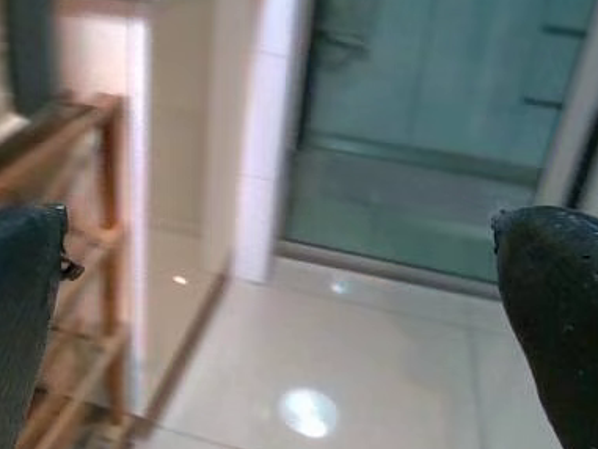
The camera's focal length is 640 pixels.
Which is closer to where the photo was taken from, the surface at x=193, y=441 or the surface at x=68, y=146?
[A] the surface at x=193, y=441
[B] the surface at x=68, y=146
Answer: B
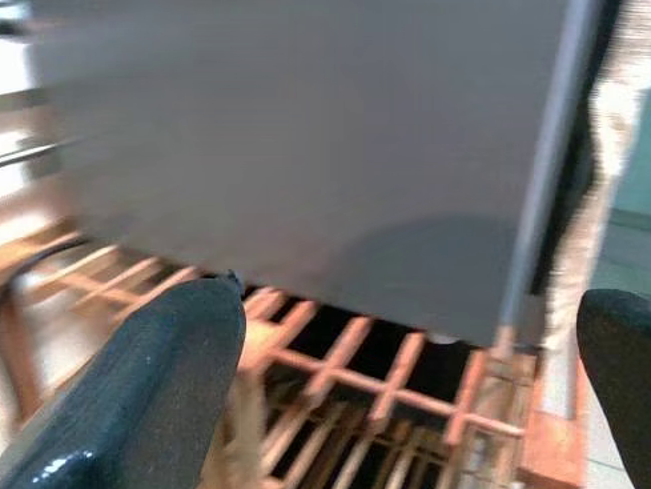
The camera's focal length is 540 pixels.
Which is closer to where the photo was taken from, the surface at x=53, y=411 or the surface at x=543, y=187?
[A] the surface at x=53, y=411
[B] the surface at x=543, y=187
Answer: A
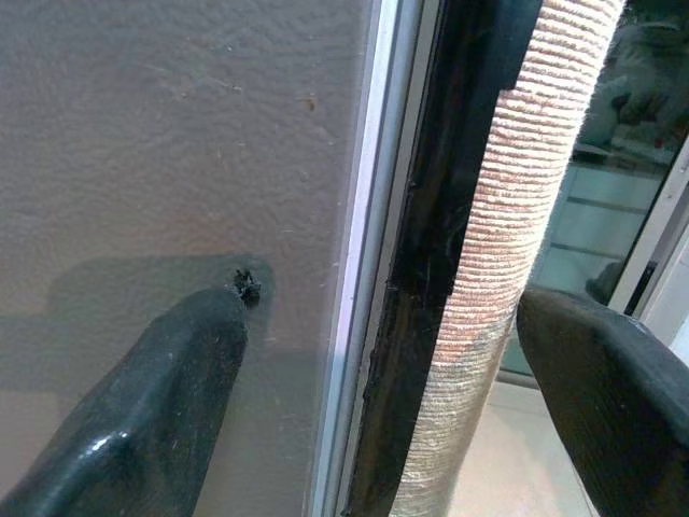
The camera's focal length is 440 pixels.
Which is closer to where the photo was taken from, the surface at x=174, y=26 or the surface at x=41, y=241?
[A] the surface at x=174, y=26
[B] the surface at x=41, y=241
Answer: A
